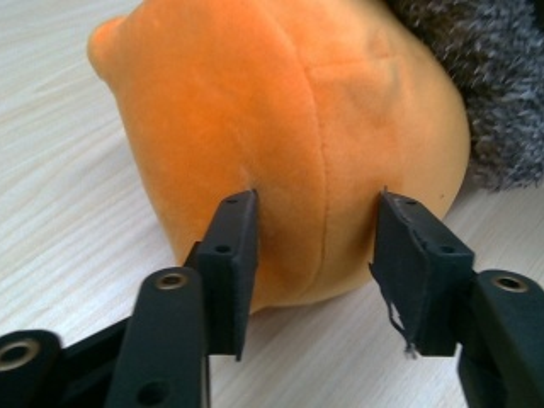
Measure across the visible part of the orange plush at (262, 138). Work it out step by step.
Real span ≈ 11.0 cm
Endpoints: (147, 188), (438, 63)
Span in pixels = sqrt((438 - 147)^2 + (188 - 63)^2) = 317 px
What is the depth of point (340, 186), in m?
0.10
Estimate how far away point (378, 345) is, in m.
0.15
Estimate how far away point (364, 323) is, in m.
0.15
